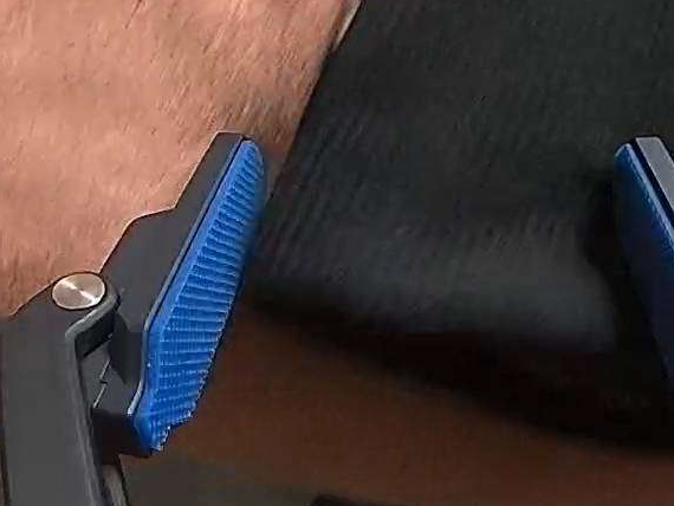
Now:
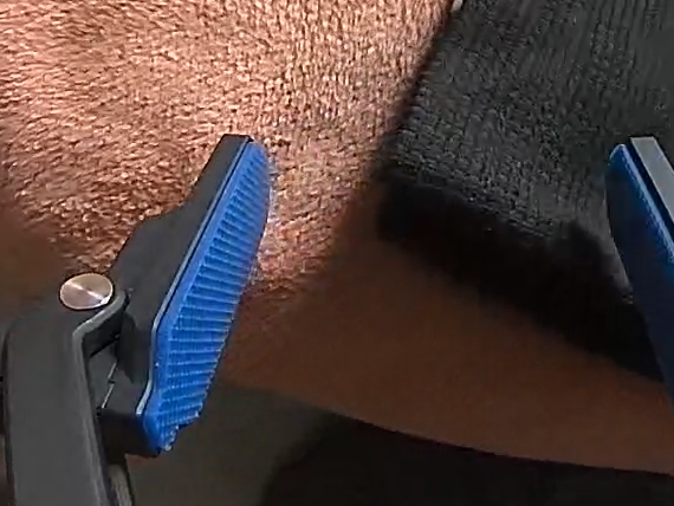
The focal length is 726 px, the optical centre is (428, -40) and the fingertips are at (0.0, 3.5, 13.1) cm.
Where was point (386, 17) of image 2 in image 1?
[264, 55]
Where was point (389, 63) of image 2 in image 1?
[269, 110]
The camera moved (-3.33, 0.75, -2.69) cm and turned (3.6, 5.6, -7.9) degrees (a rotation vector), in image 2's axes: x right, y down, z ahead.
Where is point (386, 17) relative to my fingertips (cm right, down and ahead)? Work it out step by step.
Match in image 1: (264, 55)
Lens distortion: small
Corrected for the turn = (264, 55) rotated by (-3.6, -5.6, 7.9) degrees = (170, 76)
Parallax in x = 170 - 386 = -216 px
Pixels from centre = 170 - 428 = -258 px
Depth = (focal length * move right - pixels from centre * move ahead) / parallax = (726 * (-3.33) - (-258) * (-2.69)) / (-216) = (-2417.58 - 694.02) / (-216) = -3111.6 / (-216) = 14.4 cm
Right of the camera = (x - centre x) * depth / focal length = (386 - 428) * 14.4 / 726 = -0.8 cm
Down from the camera = (y - centre y) * depth / focal length = (17 - (-40)) * 14.4 / 726 = 1.1 cm
Offset = (right, down, depth) - fingertips = (-0.8, 1.1, 14.4) - (0.0, 3.5, 13.1) = (-0.8, -2.4, 1.3) cm
Would the fingertips close on that exact spot? no
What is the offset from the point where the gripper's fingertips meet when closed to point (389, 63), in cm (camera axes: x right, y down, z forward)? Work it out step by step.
Match in image 1: (269, 110)
Lens distortion: small
Corrected for the turn = (269, 110) rotated by (-3.6, -5.6, 7.9) degrees = (167, 134)
Parallax in x = 167 - 389 = -222 px
Pixels from centre = 167 - 428 = -261 px
Depth = (focal length * move right - pixels from centre * move ahead) / parallax = (726 * (-3.33) - (-261) * (-2.69)) / (-222) = (-2417.58 - 702.09) / (-222) = -3119.67 / (-222) = 14.1 cm
Right of the camera = (x - centre x) * depth / focal length = (389 - 428) * 14.1 / 726 = -0.8 cm
Down from the camera = (y - centre y) * depth / focal length = (63 - (-40)) * 14.1 / 726 = 2.0 cm
Offset = (right, down, depth) - fingertips = (-0.8, 2.0, 14.1) - (0.0, 3.5, 13.1) = (-0.8, -1.5, 1.0) cm
Would the fingertips close on that exact spot? maybe
